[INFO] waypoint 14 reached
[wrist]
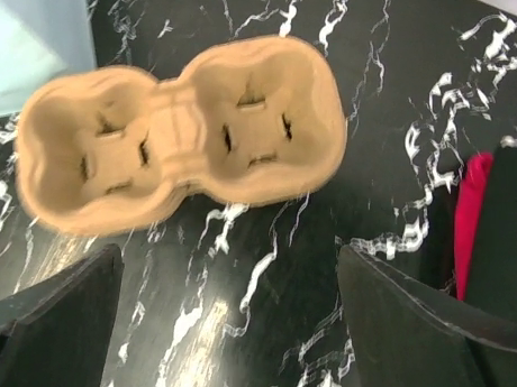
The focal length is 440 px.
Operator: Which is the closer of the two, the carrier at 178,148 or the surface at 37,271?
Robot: the carrier at 178,148
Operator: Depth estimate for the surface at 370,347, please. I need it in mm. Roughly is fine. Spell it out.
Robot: one hundred seventeen millimetres
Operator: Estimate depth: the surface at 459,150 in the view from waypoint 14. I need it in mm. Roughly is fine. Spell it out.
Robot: three hundred sixty-four millimetres
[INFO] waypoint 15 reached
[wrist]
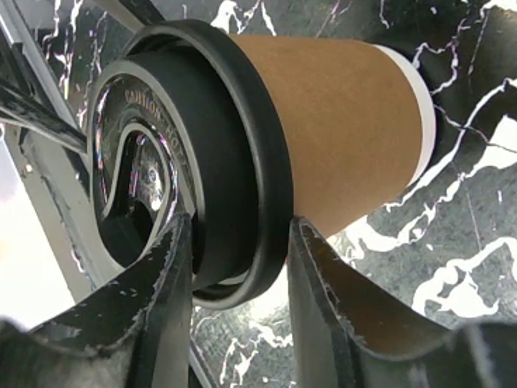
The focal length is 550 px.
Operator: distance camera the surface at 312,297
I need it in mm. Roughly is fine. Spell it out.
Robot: ninety-two millimetres
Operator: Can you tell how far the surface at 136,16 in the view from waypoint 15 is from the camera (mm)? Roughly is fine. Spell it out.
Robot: one hundred eighty-two millimetres
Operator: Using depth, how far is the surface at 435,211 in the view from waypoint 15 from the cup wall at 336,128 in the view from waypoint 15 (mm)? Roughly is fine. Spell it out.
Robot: seventy-four millimetres
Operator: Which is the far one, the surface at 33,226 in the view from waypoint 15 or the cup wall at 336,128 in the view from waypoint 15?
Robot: the surface at 33,226 in the view from waypoint 15
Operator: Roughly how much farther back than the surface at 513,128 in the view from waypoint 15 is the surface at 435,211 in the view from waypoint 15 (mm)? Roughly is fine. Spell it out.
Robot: thirty-one millimetres
